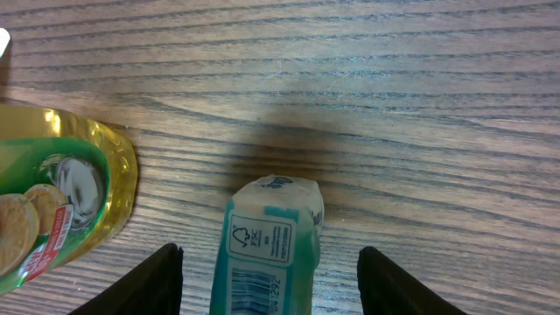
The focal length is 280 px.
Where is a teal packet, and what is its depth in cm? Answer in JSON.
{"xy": [269, 253], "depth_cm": 7.3}
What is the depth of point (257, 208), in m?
0.075
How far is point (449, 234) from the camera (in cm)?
12.0
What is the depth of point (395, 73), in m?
0.118
